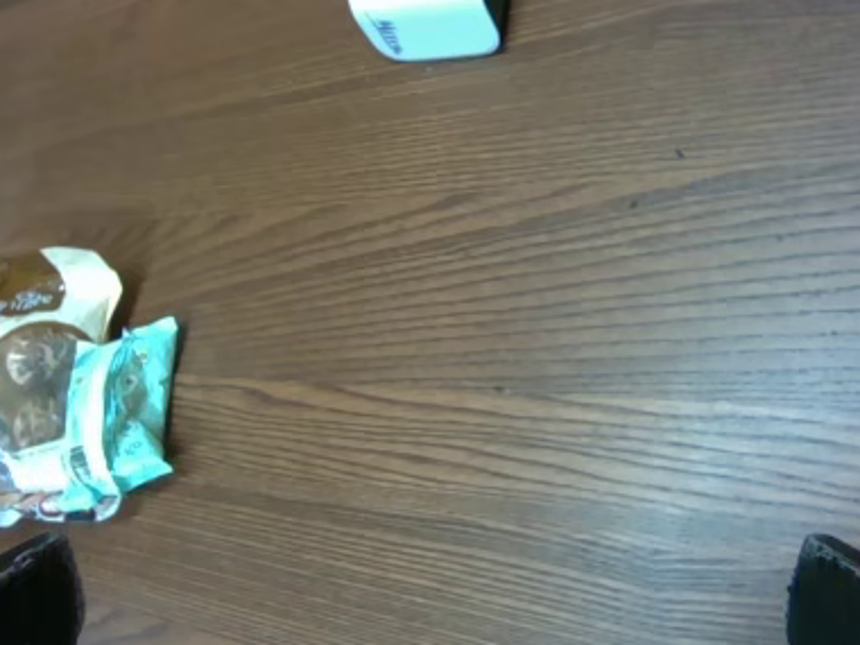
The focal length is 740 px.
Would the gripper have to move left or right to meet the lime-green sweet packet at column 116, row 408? left
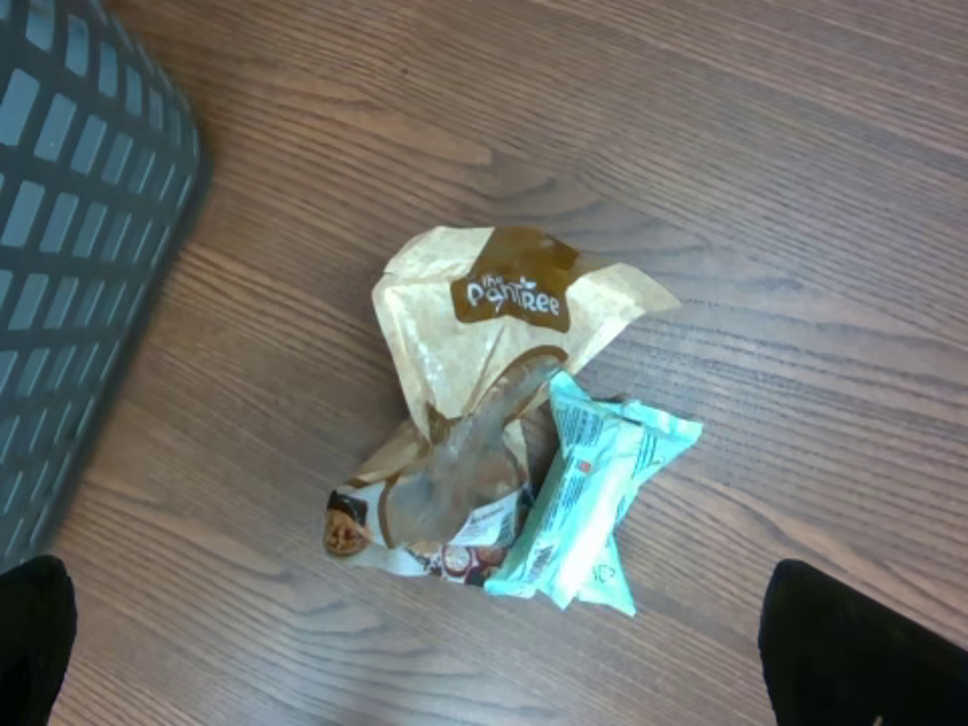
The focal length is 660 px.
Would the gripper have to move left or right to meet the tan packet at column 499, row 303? right
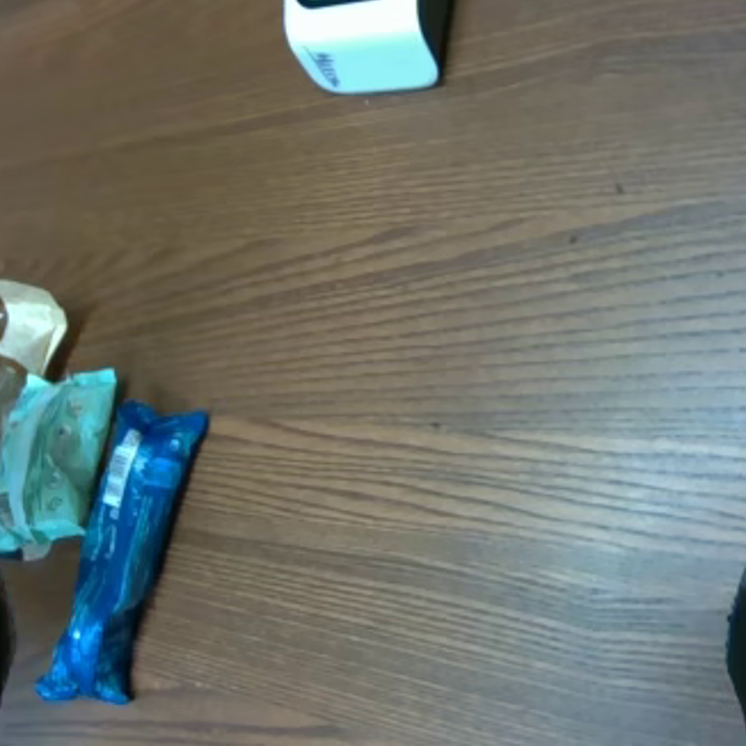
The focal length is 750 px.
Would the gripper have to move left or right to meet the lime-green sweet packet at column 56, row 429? left
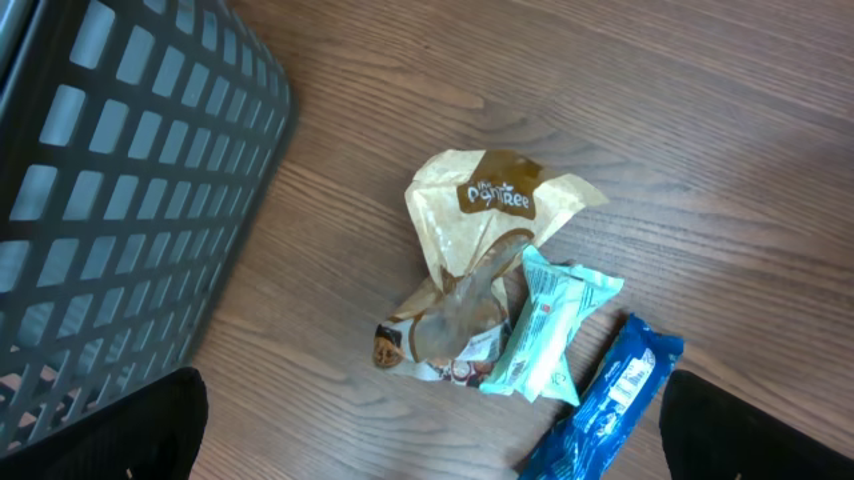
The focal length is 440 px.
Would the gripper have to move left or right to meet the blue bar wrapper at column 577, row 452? right
